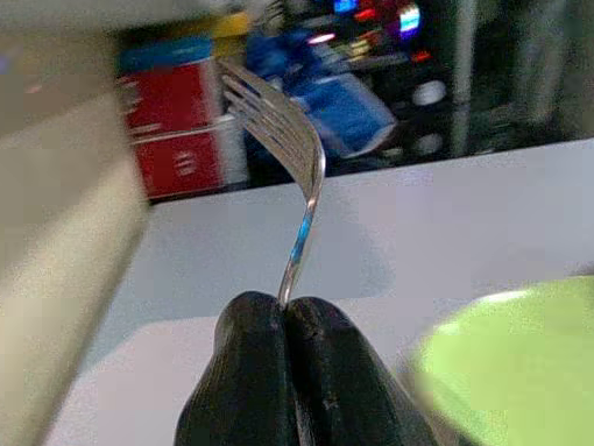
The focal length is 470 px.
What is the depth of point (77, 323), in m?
0.517
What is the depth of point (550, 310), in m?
0.346
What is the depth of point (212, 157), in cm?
82.0
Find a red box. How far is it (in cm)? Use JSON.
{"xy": [178, 163], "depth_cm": 82.3}
